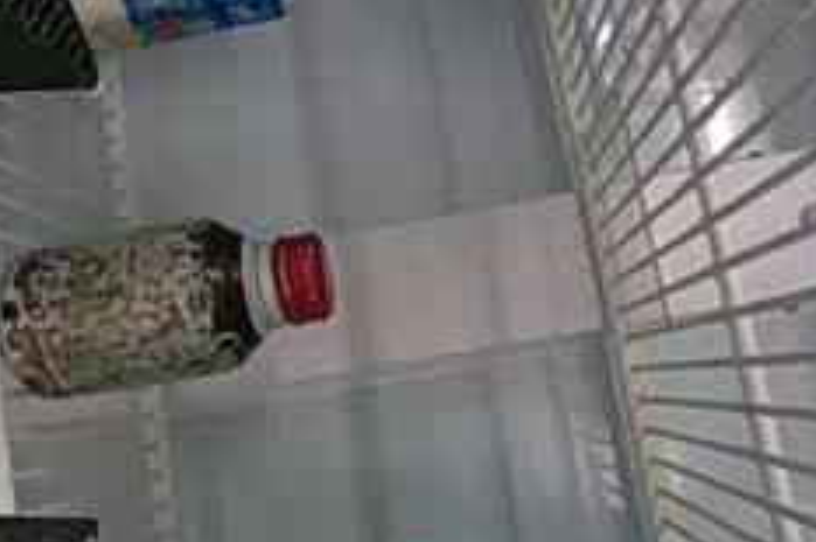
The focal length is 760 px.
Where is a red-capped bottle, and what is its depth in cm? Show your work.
Position in the image: (131, 309)
Edges: (2, 329), (330, 274)
Span in the image = √((330 - 2)² + (329 - 274)²) = 333 px
Physical span ≈ 12.9 cm
Depth = focal length × physical span / span in the image = 760 × 12.9 / 333 = 29.4 cm
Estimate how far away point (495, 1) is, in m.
0.48
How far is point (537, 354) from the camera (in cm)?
46.4
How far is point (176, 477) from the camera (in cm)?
46.8
